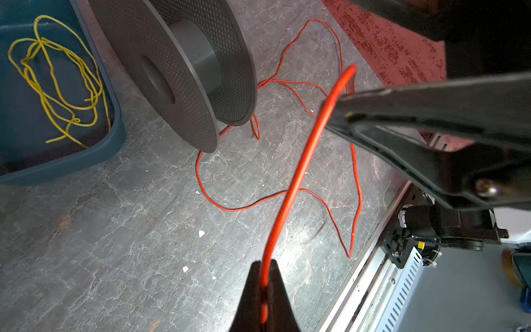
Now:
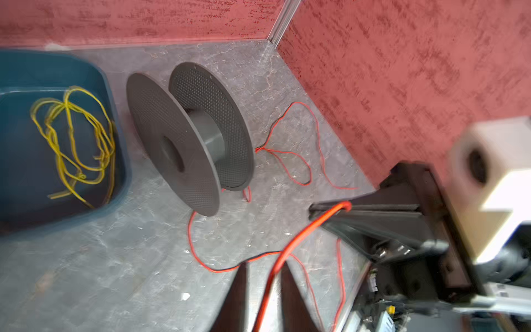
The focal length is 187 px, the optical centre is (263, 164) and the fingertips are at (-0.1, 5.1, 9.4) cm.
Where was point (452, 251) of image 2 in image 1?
out of view
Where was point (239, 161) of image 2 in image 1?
[238, 88]
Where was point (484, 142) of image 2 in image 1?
out of view
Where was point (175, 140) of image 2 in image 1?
[156, 59]
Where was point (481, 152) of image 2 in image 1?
out of view
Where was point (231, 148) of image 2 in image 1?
[228, 72]
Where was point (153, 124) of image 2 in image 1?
[128, 42]
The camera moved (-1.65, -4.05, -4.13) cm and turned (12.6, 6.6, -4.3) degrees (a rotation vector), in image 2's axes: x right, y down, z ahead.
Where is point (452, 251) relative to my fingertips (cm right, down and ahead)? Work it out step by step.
Match in image 1: out of view, so can't triangulate
Depth by eye: about 12.8 cm
Right of the camera: about 13.0 cm
Down from the camera: about 5.6 cm
Offset = (right, down, depth) - fingertips = (13.0, 5.6, 12.8) - (-0.1, 5.1, 9.4) = (13.1, 0.5, 3.4) cm
Between the fingers? no
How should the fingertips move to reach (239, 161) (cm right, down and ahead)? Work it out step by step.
Match in image 1: (238, 88)
Lens distortion: small, but non-square pixels can throw off triangulation
Depth by eye: about 27.9 cm
Right of the camera = (x - centre x) * depth / focal length = (239 - 263) * 27.9 / 187 = -3.6 cm
Down from the camera = (y - centre y) * depth / focal length = (161 - 164) * 27.9 / 187 = -0.4 cm
Offset = (right, down, depth) - fingertips = (-3.6, -0.4, 27.9) - (-0.1, 5.1, 9.4) = (-3.5, -5.5, 18.5) cm
Between the fingers? no
